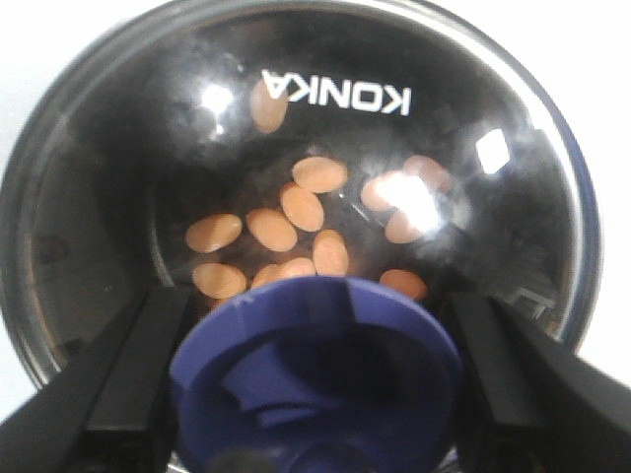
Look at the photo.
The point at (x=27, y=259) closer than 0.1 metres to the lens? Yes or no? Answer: No
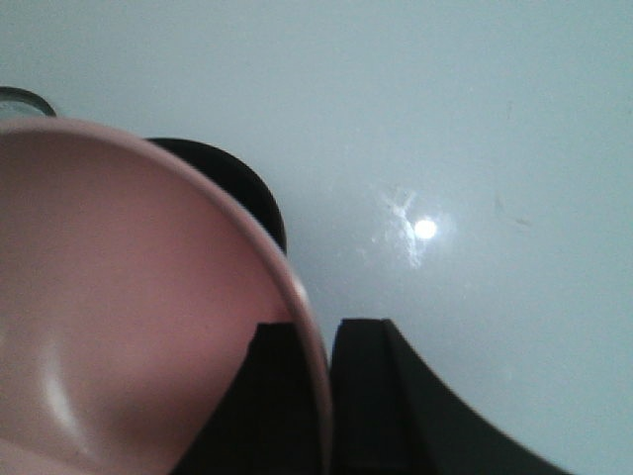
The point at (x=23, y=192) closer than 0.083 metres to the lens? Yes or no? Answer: No
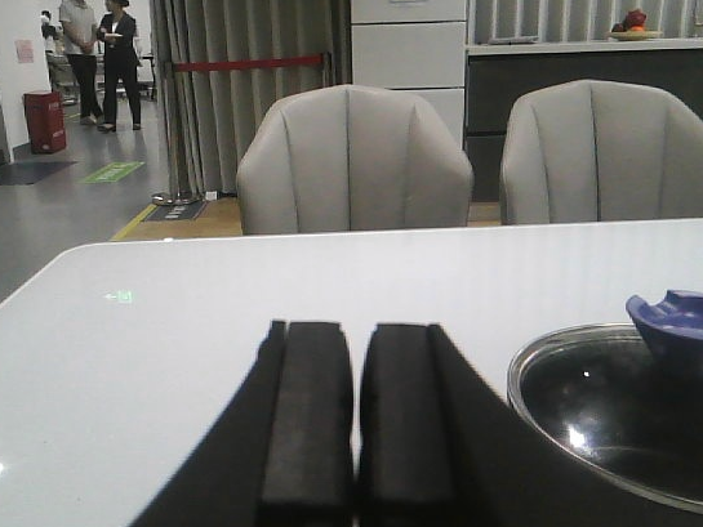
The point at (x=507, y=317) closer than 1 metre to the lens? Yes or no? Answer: Yes
